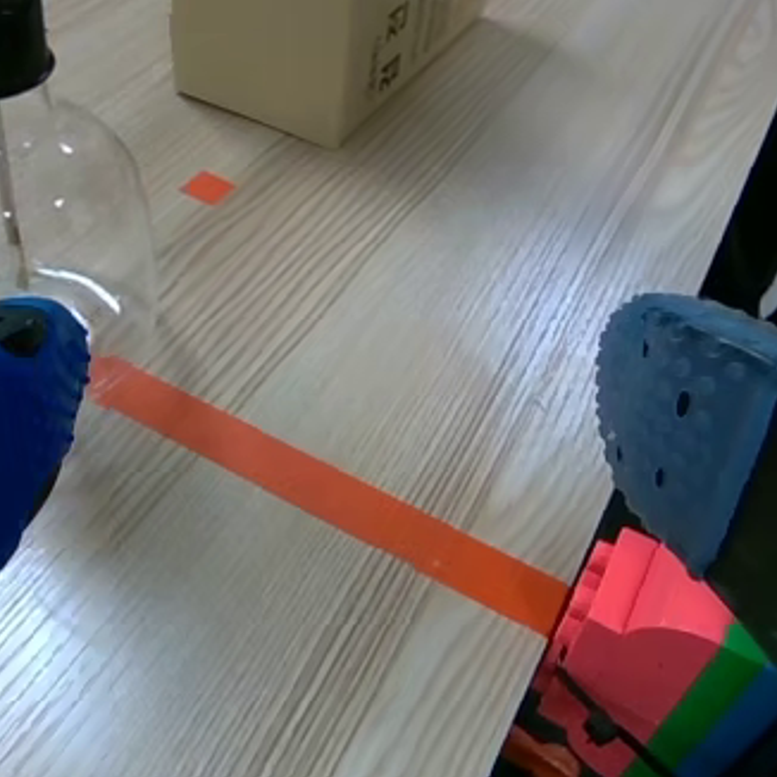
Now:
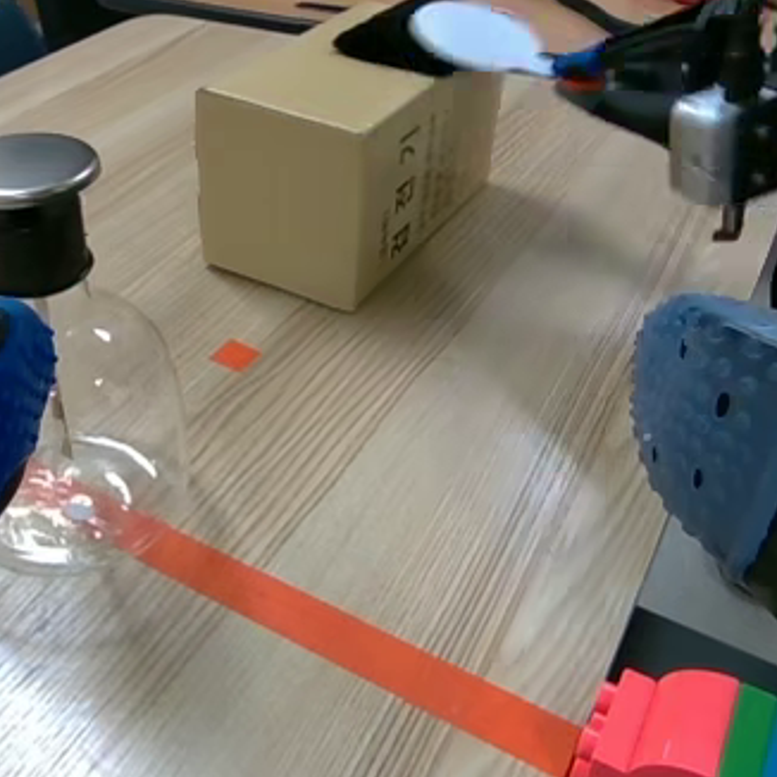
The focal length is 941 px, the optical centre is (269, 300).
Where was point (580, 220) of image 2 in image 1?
[582, 61]
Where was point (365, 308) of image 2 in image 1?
[349, 145]
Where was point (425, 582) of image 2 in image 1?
[408, 432]
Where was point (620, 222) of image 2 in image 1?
[624, 66]
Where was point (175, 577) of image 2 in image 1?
[140, 420]
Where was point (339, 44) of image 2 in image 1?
out of view
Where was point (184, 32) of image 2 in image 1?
out of view
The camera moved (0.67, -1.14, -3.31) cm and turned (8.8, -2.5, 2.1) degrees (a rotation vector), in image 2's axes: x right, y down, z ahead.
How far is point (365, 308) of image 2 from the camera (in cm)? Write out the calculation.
In image 1: (349, 145)
Lens distortion: small
Without the rotation = (349, 145) rotated by (-8.8, 2.5, -2.1) degrees = (386, 287)
Shift in x = 386 − 365 = 21 px
Pixels from centre = 386 − 269 = 117 px
Depth = (focal length × move right − pixels from centre × move ahead) ÷ shift = (941 × 0.67 − 117 × (-3.31)) ÷ 21 = (630.47 − (-387.27)) ÷ 21 = 1017.74 ÷ 21 = 48.5 cm
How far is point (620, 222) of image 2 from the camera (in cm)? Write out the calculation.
In image 1: (624, 66)
Lens distortion: small
Without the rotation = (624, 66) rotated by (-8.8, 2.5, -2.1) degrees = (655, 199)
Shift in x = 655 − 620 = 35 px
Pixels from centre = 655 − 269 = 386 px
Depth = (focal length × move right − pixels from centre × move ahead) ÷ shift = (941 × 0.67 − 386 × (-3.31)) ÷ 35 = (630.47 − (-1277.66)) ÷ 35 = 1908.13 ÷ 35 = 54.5 cm
